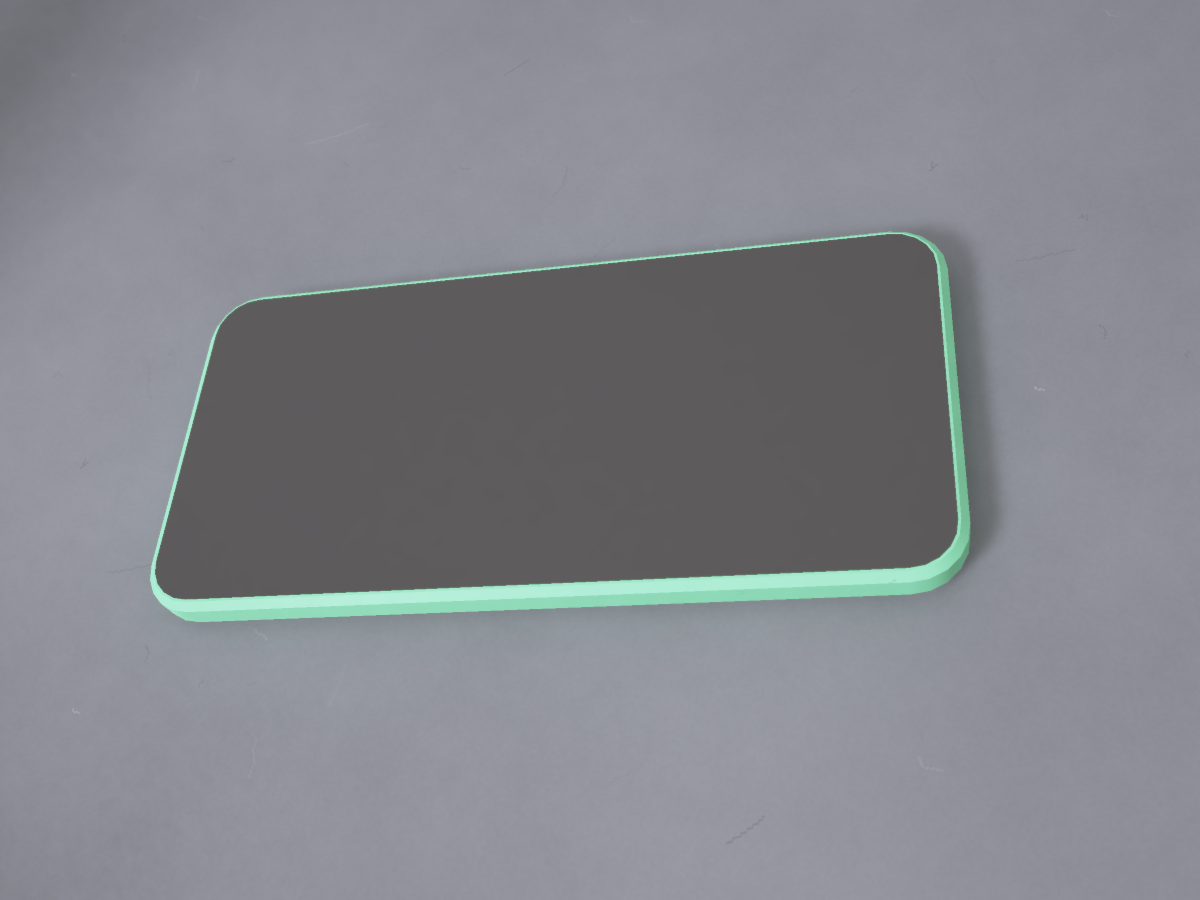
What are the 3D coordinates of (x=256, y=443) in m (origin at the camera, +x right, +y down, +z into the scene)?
(-0.072, -0.001, 0.271)

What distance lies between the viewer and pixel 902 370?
0.795ft

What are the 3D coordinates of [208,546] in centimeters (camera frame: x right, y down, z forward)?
(-7.9, 1.9, 26.1)

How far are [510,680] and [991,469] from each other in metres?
0.096

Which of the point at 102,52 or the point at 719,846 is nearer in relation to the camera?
the point at 719,846

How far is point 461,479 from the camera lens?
10.00 inches

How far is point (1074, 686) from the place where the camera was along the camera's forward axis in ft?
0.700

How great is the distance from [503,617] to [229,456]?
7.2cm

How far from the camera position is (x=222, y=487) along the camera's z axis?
0.268 meters

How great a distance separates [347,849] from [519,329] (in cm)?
10.8

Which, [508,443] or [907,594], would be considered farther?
[508,443]

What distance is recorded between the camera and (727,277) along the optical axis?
0.865 feet

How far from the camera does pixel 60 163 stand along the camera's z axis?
34.9 cm

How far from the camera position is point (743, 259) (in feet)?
0.869

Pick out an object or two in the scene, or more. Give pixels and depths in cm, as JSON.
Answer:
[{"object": "phone", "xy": [578, 439], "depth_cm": 25.2}]

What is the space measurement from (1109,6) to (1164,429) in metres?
0.110

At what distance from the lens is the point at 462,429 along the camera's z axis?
26.0 centimetres

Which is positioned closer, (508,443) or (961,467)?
(961,467)
